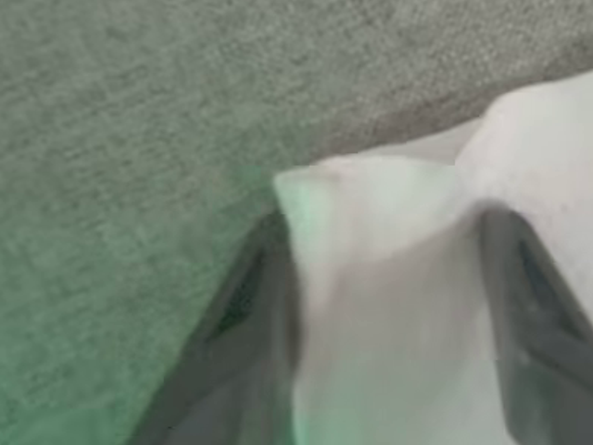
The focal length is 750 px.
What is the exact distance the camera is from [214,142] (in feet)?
0.34

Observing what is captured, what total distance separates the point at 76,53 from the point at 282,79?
0.03 meters

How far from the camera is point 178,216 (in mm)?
105

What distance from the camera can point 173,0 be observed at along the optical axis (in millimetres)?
104

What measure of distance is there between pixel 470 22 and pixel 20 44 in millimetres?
63

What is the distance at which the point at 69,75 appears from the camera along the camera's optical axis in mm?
104

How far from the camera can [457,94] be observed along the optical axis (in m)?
0.10

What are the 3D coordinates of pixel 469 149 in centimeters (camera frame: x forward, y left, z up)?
(10.2, -2.4, 1.0)

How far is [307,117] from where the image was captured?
0.10 meters

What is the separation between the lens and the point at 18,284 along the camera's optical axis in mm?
105

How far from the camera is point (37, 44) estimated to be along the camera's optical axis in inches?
4.07

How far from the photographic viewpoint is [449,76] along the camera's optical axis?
0.345ft

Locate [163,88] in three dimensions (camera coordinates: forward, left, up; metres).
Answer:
(0.104, 0.019, 0.019)

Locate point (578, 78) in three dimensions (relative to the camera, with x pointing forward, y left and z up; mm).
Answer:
(102, -41, 21)
